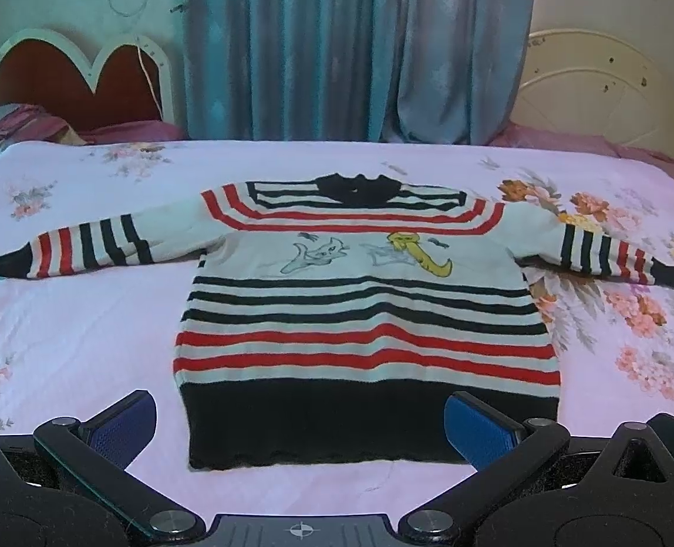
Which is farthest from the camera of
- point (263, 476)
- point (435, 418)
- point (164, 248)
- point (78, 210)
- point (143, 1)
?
point (143, 1)

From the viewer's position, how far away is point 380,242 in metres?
0.622

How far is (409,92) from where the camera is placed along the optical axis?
176.5 centimetres

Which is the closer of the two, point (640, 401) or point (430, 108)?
point (640, 401)

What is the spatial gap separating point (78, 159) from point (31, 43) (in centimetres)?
141.5

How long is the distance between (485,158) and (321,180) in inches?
15.95

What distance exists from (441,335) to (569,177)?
64.1 cm

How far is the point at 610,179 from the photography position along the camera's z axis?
883 millimetres

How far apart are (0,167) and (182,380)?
0.775 meters

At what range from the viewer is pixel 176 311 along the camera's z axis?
48.2cm

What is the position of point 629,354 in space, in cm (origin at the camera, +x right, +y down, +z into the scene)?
(37.2, 9.8, 45.9)

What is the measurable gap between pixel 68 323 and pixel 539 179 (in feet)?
2.954

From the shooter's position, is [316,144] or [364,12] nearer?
[316,144]

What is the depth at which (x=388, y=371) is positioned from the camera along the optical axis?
420mm

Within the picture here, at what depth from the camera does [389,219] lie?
67.6 cm

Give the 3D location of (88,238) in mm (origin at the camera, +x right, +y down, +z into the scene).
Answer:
(-373, -56, 586)

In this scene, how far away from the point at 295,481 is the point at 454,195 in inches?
22.60

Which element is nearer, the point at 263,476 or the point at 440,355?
the point at 263,476

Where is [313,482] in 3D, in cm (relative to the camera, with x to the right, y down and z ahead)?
(-1.7, 17.0, 32.7)

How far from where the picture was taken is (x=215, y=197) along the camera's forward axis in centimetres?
69.4

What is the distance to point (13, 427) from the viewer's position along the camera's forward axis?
31.9 cm

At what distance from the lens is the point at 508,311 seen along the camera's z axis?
0.511 meters

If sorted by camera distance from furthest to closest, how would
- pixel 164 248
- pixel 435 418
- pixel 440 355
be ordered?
pixel 164 248 > pixel 440 355 > pixel 435 418
